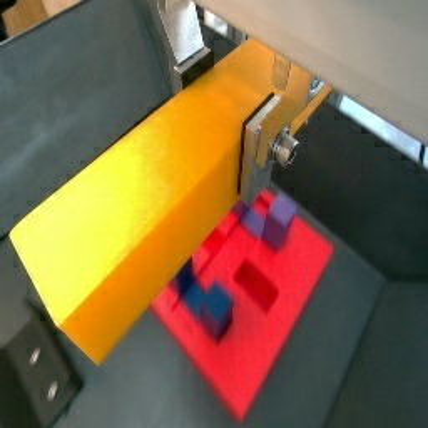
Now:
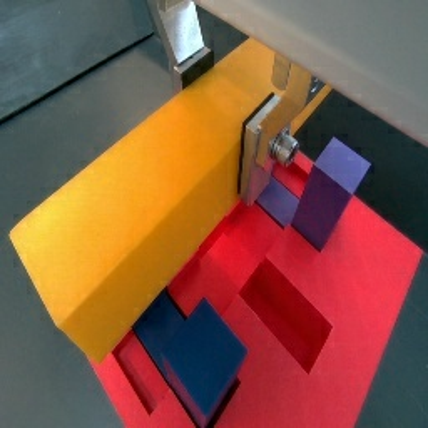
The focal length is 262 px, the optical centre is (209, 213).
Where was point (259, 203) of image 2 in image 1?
[242, 224]
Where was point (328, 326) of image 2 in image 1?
[277, 291]
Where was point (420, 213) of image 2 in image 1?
[342, 222]
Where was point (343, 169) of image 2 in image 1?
[282, 212]
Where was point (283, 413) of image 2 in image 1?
[254, 332]
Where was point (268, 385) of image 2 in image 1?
[247, 320]
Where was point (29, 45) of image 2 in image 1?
[89, 122]
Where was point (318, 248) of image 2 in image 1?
[275, 250]
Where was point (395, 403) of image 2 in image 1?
[320, 331]
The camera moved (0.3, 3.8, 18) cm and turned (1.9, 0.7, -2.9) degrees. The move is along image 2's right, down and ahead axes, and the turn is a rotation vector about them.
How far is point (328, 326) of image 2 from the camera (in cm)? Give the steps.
Match in image 1: (277, 291)
Lens distortion: small, but non-square pixels can throw off triangulation
Depth ≈ 19.1 cm
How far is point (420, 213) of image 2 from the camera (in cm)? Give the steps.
Match in image 1: (342, 222)
Lens distortion: small
Without the rotation = (342, 222) rotated by (-1.9, -0.7, 2.9) degrees = (337, 237)
Disparity in x = 337 − 420 = -83 px
Pixels from centre = 337 − 209 = 128 px
Depth = (focal length × move right − pixels from centre × move ahead) / disparity = (262 × 0.3 − 128 × 18) / (-83) = (78.6 − 2304) / (-83) = -2225.4 / (-83) = 26.8 cm
